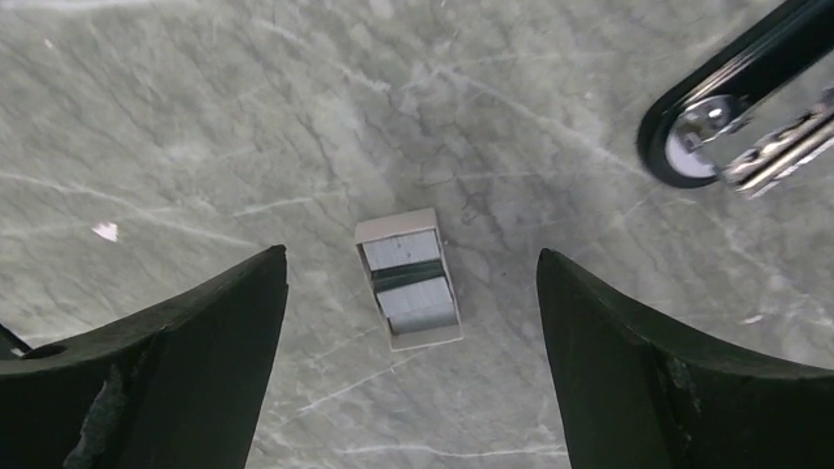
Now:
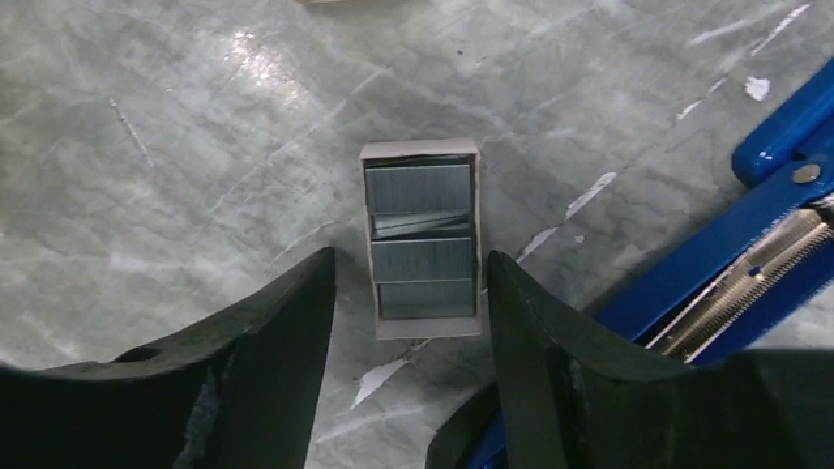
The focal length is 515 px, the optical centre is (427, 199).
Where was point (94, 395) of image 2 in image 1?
on the gripper
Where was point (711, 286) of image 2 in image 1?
out of view
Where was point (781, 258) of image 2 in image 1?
out of view
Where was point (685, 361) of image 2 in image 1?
on the gripper
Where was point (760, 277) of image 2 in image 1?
out of view
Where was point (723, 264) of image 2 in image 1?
out of view
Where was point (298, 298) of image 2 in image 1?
on the gripper
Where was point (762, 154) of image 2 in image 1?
out of view
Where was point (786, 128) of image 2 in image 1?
out of view
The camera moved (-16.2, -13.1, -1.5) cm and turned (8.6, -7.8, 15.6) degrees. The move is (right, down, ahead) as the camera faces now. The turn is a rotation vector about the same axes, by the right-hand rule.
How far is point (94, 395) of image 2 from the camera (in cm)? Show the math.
Same point in image 1: it moves with the camera, so can't triangulate
Estimated depth ~ 4.4 cm
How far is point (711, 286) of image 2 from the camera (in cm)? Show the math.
Same point in image 1: out of view, so can't triangulate
Estimated depth ~ 12.6 cm
